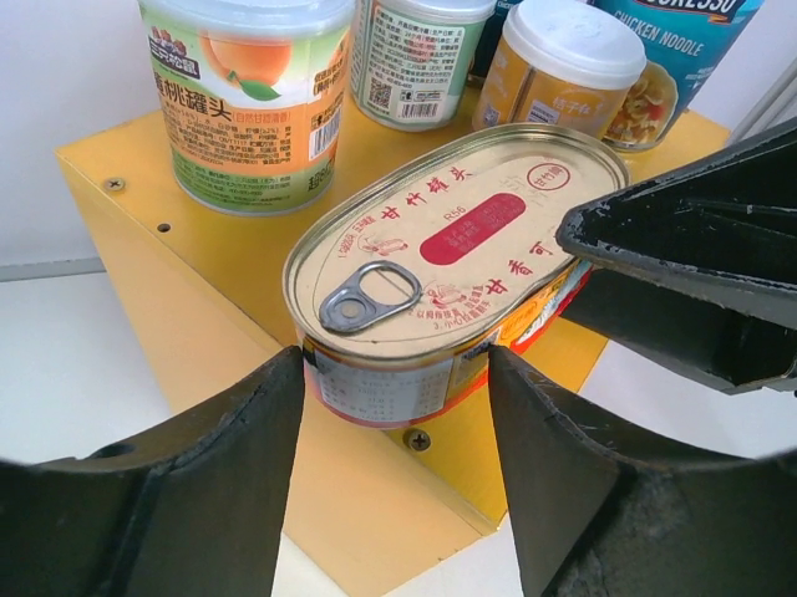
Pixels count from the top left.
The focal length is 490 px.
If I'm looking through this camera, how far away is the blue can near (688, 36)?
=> 24.7 centimeters
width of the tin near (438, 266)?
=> 7.8 centimeters
